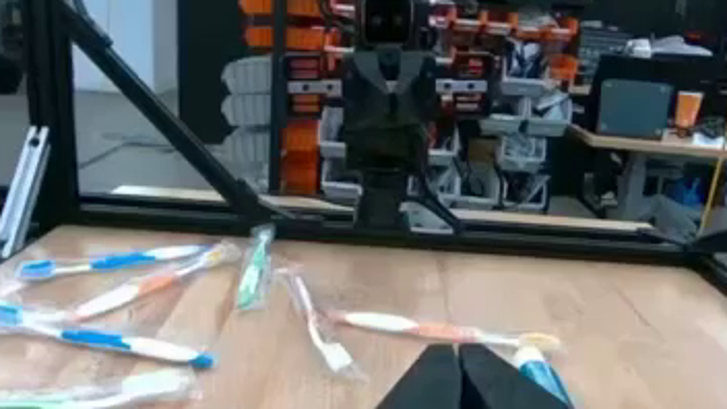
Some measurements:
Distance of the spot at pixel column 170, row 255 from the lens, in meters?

0.676 m

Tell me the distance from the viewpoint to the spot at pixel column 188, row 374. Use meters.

0.458 m

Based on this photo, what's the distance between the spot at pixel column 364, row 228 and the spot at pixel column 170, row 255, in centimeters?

21.4 cm

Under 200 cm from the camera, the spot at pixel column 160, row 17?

no

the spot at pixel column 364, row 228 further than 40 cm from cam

yes

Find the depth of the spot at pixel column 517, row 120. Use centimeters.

226.9 cm

